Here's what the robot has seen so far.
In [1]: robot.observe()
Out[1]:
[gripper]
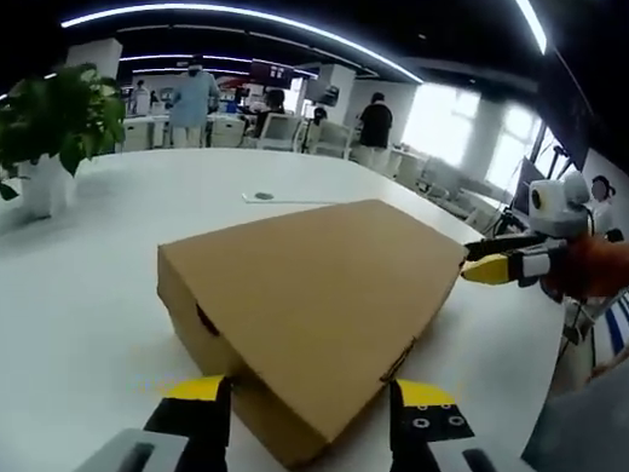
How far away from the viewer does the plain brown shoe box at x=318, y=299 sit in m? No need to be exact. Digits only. 0.14
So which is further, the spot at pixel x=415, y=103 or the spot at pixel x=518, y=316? spot at pixel x=415, y=103
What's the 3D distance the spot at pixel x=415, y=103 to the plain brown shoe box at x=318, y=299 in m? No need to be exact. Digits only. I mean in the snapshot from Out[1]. 5.40
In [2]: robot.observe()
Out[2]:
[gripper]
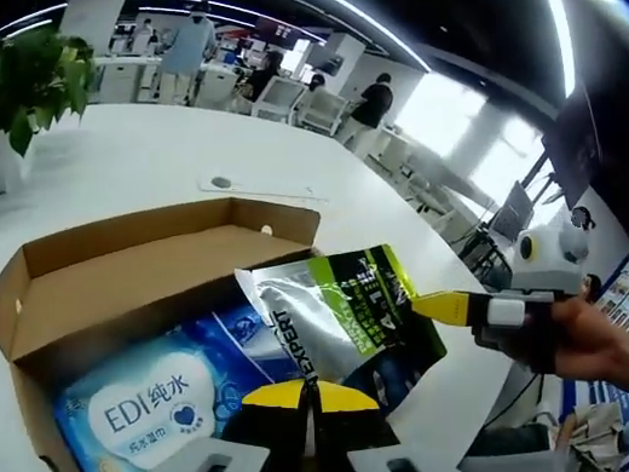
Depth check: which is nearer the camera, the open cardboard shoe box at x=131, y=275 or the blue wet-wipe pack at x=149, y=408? blue wet-wipe pack
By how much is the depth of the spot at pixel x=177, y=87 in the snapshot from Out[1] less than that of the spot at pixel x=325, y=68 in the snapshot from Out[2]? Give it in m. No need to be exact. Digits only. 0.92
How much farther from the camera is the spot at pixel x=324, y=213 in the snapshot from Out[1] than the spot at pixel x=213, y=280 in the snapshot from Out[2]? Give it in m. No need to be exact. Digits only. 0.06
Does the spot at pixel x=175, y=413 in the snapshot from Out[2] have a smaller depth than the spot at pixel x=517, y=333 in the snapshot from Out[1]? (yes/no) yes
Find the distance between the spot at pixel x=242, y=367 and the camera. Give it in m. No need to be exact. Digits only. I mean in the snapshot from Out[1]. 0.10
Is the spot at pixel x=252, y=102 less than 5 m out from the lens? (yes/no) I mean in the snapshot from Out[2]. yes
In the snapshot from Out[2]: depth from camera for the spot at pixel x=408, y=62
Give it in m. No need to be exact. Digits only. 4.10
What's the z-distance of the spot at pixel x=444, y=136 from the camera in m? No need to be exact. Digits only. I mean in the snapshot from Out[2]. 3.85
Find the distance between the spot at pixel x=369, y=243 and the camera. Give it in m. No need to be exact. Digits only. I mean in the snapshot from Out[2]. 0.52
